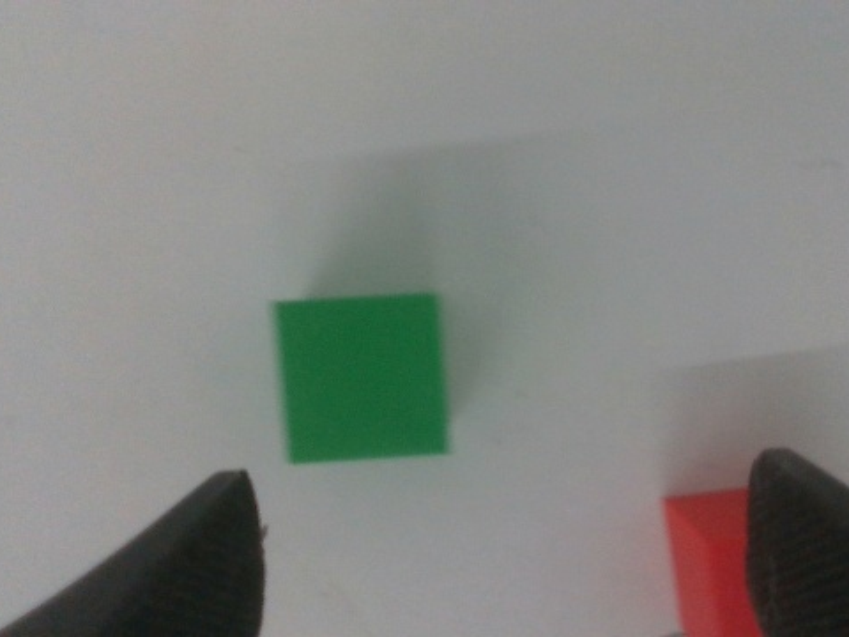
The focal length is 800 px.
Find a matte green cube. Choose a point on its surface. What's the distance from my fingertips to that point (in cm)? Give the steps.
Where the fingertips would meet: at (518, 514), depth ≈ 11.9 cm
Matte green cube: at (361, 344), depth ≈ 23.5 cm
Forward = object depth − fingertip depth = 23.5 − 11.9 = 11.6 cm
Right of the fingertips ≈ -4.3 cm
Down from the fingertips ≈ -2.2 cm
Straight-line distance = √(forward² + right² + down²) = √(11.6² + (-4.3)² + (-2.2)²) = 12.6 cm
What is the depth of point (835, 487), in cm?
10.2
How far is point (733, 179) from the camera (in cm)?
28.8
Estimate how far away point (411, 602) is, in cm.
28.6
